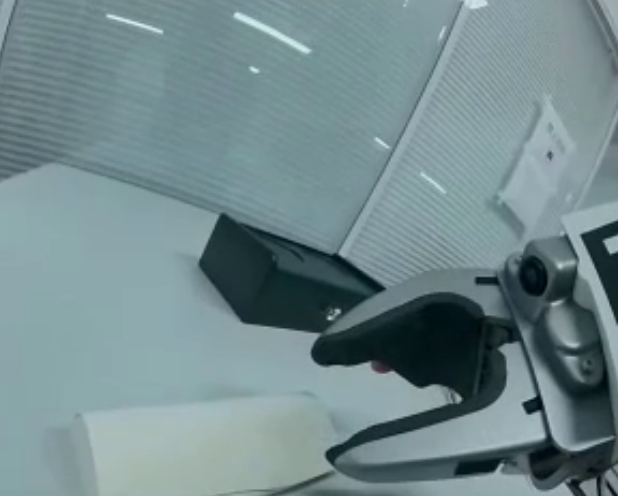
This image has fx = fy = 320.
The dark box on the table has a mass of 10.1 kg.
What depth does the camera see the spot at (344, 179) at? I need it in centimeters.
107.3 cm.
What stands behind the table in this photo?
Behind the table are partition panels with fine horizontal stripes.
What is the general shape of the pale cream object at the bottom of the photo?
It looks roughly rectangular.
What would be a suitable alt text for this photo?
A robotic gripper reaches over a pale table that holds a dark box and a cream-coloured object.
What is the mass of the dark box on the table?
The dark box has a mass of 10.1 kg.
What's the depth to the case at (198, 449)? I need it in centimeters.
13.6 cm.
